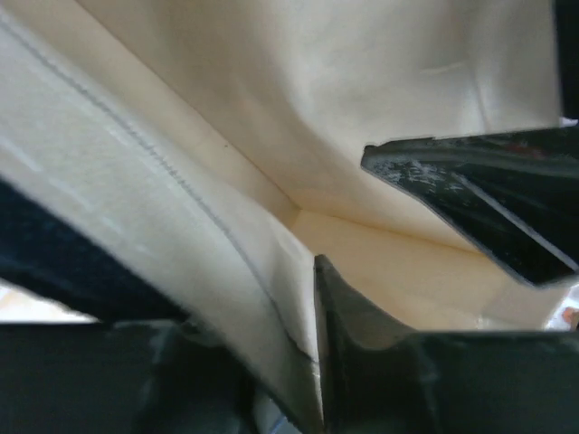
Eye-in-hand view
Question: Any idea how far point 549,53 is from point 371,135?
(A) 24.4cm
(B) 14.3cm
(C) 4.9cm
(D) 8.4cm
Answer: (D)

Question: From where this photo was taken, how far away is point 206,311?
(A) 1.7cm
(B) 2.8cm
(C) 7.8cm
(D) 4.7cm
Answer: (C)

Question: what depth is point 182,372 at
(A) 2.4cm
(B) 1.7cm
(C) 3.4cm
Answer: (C)

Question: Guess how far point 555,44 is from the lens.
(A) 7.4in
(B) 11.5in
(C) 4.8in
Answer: (C)

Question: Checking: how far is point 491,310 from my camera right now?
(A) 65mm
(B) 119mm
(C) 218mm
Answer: (C)

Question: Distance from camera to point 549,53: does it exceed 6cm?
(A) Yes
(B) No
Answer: (A)

